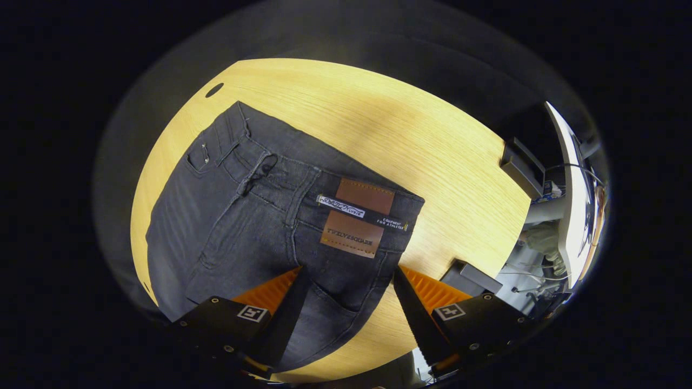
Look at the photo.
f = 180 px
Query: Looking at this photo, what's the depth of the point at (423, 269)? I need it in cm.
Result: About 14 centimetres from the camera.
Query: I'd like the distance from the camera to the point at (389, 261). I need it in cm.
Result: I'd estimate 13 centimetres.
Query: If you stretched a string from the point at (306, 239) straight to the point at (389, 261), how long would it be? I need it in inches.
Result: About 3 inches apart.
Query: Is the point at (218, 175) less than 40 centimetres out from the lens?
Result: Yes
